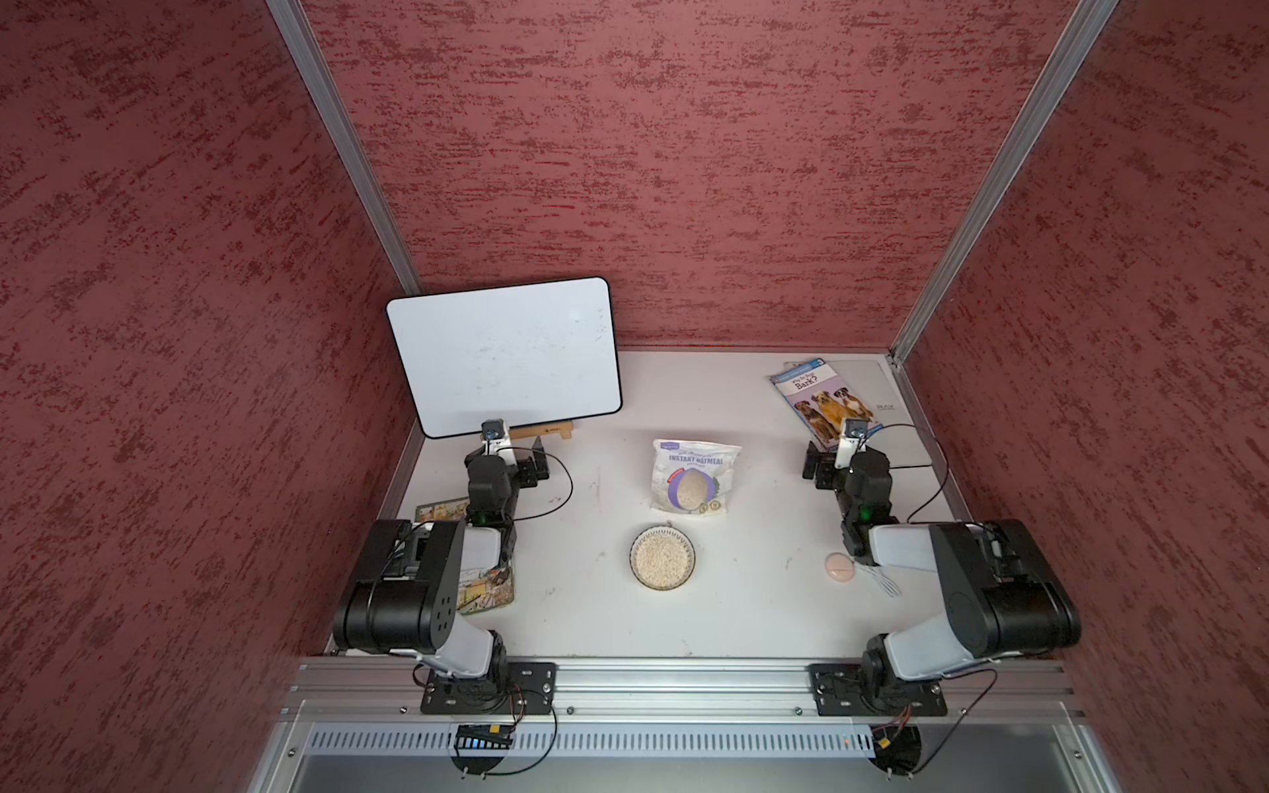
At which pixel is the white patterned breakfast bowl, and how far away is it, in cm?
(663, 557), 83.9 cm
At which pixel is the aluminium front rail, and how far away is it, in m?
(987, 703), 0.715 m
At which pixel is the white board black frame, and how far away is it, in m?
(480, 359), 0.946 m
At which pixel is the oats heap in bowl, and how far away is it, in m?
(662, 557), 0.839 m
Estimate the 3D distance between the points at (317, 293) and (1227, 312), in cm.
126.2
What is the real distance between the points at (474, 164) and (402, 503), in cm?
67.6
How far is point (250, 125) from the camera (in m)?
0.672
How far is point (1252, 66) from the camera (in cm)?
54.3
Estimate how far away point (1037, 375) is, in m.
0.835
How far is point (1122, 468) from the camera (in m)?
0.684
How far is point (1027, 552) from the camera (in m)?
0.491
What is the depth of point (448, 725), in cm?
72.4
